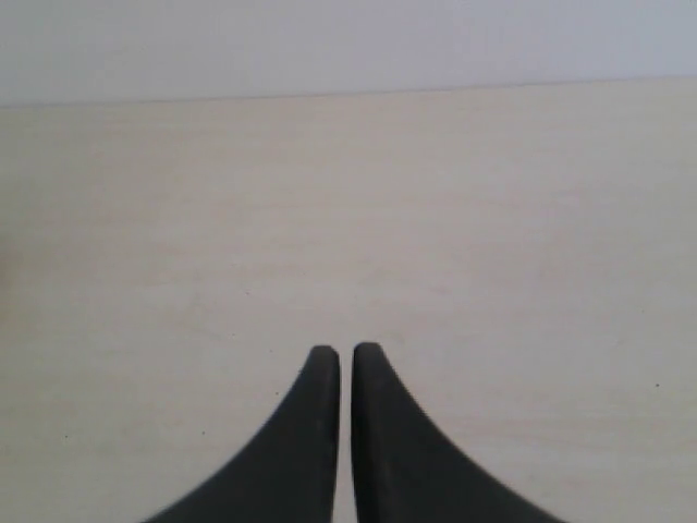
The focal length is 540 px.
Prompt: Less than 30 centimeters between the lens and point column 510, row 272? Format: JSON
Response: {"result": false}

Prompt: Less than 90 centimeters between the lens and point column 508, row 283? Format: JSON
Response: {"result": true}

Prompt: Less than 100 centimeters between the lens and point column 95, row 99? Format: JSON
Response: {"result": true}

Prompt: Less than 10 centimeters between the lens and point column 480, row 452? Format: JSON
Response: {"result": false}

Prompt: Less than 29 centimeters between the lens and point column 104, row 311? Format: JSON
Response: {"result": false}

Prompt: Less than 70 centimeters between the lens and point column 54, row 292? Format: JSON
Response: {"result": true}

